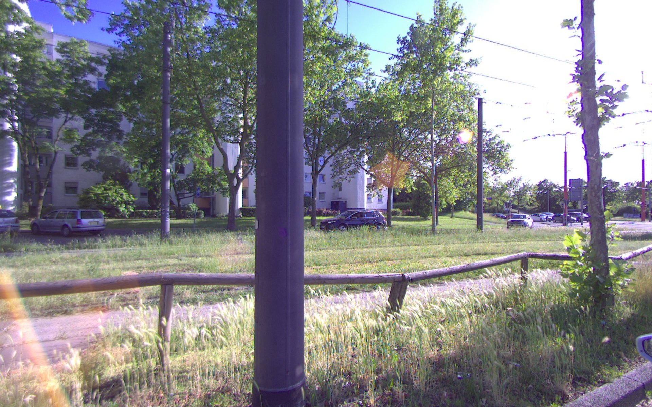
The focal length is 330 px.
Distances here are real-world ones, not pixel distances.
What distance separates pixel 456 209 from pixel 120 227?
57.8 metres

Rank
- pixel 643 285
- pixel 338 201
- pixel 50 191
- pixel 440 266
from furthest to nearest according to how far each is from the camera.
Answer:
pixel 338 201, pixel 50 191, pixel 440 266, pixel 643 285

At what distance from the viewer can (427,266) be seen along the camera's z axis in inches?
293

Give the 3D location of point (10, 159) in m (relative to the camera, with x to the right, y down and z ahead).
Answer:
(-28.17, -3.92, 29.62)

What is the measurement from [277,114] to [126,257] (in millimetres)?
8878

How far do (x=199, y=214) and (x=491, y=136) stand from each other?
31.7m

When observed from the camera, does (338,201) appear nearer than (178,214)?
No

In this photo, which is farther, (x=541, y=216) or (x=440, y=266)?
(x=541, y=216)

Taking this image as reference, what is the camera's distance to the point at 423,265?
7.36 m

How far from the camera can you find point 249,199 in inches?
84.6

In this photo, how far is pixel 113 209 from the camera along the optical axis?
37.2 m

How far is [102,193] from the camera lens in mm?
32421

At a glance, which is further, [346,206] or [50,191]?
[346,206]

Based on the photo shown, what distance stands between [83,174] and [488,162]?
42.4m

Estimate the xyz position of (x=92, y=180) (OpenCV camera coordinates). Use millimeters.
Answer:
(-25513, -2692, 36175)

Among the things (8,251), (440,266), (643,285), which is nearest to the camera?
(643,285)

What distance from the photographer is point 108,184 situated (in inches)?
1323

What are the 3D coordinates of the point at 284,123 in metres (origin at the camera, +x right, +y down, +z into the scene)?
(-0.28, -0.50, 2.12)

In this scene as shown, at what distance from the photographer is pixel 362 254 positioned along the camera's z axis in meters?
9.54

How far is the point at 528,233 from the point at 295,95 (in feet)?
64.5

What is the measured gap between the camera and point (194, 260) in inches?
307

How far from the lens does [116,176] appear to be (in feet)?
118

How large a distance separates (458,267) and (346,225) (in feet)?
31.1
